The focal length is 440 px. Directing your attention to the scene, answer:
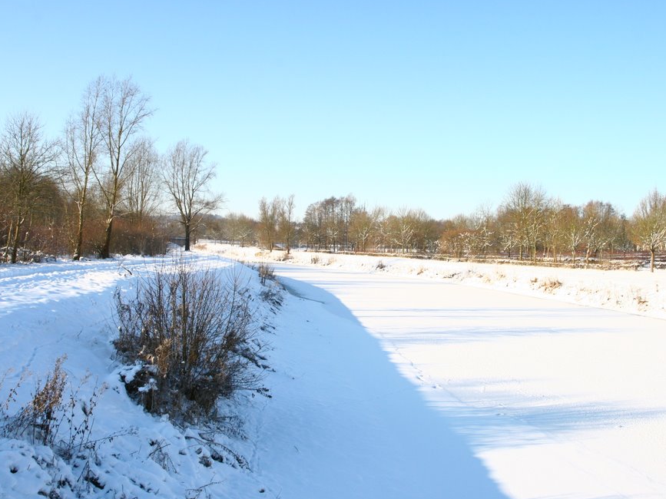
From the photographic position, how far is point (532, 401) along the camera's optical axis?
7987mm

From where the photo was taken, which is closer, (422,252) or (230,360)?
(230,360)

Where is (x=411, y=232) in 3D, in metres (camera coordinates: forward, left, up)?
(61.43, -10.97, 2.41)

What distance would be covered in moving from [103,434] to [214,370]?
178 centimetres

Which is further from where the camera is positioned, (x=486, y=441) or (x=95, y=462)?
(x=486, y=441)

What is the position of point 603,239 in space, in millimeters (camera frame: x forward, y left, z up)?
(50404, -31522, 1111)

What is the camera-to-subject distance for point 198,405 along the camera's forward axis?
562 cm

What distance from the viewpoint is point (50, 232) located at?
787 inches

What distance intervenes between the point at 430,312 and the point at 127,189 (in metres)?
29.7

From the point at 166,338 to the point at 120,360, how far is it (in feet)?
2.24

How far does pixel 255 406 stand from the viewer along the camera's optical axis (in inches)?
263

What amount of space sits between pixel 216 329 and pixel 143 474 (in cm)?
284

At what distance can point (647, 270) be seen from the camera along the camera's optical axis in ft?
110

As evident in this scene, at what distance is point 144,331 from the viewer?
5.93 m

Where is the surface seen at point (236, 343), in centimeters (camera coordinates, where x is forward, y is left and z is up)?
(659, 142, -138)

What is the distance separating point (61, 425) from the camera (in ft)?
13.1

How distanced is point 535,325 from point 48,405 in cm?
1537

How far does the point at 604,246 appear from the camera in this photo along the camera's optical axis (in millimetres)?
54097

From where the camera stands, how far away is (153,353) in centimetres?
570

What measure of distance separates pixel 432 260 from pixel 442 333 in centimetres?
3054

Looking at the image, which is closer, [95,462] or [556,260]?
[95,462]

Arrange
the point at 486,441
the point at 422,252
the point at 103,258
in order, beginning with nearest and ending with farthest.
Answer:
the point at 486,441
the point at 103,258
the point at 422,252

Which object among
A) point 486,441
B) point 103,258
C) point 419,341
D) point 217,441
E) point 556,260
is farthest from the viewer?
point 556,260
